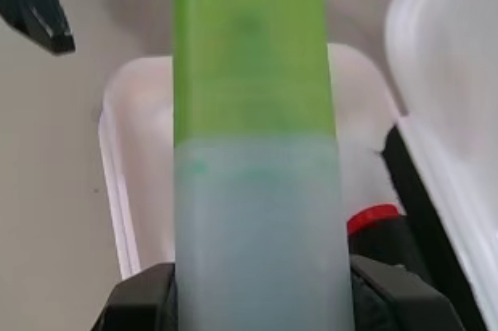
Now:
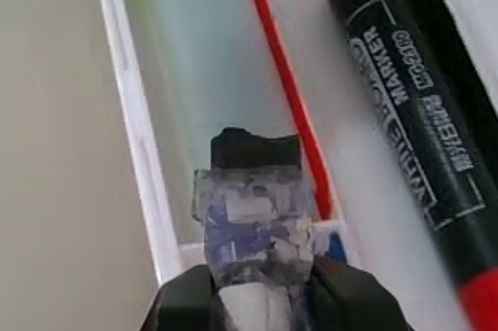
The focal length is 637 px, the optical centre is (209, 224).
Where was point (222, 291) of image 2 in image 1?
on the gripper
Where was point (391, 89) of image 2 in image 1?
out of view
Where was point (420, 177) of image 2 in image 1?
out of view
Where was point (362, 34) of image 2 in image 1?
hidden
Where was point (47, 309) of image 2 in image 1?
out of view
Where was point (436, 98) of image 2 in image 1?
out of view
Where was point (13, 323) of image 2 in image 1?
out of view
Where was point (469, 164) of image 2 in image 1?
out of view
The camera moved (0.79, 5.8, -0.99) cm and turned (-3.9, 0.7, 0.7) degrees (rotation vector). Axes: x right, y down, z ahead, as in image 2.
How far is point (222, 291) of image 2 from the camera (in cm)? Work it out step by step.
Same point in image 1: it moves with the camera, so can't triangulate
Depth by eye ≈ 8.8 cm
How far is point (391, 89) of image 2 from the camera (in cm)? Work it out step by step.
Same point in image 1: out of view, so can't triangulate
Depth by eye ≈ 16.7 cm
